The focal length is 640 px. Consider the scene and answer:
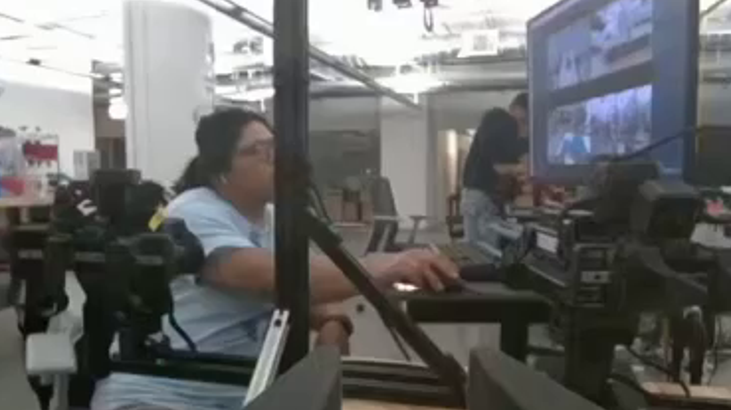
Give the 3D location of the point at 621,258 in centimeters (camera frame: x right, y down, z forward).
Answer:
(22.0, 4.7, 56.0)

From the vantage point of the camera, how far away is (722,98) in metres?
4.785

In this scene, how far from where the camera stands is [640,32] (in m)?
1.125

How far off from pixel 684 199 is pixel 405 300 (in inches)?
25.99

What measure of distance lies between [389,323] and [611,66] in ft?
2.279

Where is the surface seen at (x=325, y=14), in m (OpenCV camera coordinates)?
(-0.326, -1.520, 5.333)

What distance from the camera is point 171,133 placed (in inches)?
175.33

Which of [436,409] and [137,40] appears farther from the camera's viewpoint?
[137,40]

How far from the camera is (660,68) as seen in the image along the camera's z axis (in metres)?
1.078

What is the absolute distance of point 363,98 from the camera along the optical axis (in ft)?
17.478

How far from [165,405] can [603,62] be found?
0.961 metres

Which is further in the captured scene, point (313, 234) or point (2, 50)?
point (2, 50)

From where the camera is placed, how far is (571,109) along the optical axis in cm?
131.9

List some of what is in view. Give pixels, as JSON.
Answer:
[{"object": "seated person", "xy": [228, 266]}]

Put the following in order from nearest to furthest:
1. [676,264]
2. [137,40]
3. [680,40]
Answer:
1. [676,264]
2. [680,40]
3. [137,40]

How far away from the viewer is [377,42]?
211.83 inches

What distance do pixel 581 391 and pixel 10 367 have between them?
3.684 m

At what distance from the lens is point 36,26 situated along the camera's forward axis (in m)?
5.130
